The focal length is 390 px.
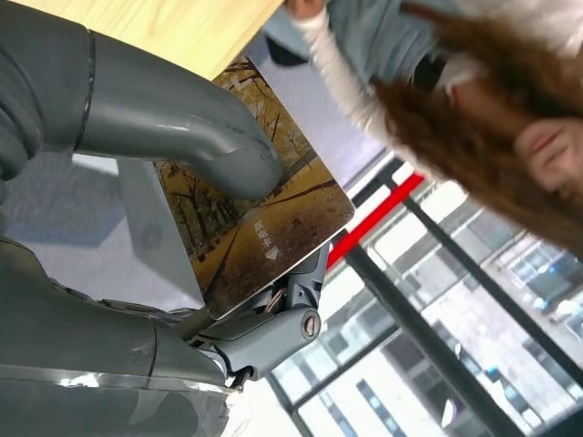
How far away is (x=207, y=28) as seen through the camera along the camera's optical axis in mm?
538

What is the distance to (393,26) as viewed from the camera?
74.2 cm

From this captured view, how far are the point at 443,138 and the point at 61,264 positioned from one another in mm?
1926

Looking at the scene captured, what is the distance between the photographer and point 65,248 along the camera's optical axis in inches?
73.28

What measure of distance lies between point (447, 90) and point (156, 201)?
94.6 cm

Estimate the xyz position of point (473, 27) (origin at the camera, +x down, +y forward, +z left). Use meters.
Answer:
(-0.321, 0.670, -0.305)

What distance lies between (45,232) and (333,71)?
152.2 centimetres

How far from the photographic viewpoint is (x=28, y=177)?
1441 millimetres

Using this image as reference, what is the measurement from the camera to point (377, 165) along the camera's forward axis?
338.5 centimetres

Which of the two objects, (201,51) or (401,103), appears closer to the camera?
(201,51)

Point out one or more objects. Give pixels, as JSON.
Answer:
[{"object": "card", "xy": [268, 228]}]

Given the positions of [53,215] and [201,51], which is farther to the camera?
[53,215]

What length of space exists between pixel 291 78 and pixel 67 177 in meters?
1.12

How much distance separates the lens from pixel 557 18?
2.022 ft

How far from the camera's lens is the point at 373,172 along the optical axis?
135.23 inches

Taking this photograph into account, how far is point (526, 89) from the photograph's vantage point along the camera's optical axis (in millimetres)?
653

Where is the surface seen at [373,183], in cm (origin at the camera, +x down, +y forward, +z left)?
(-31.2, 353.9, -73.2)
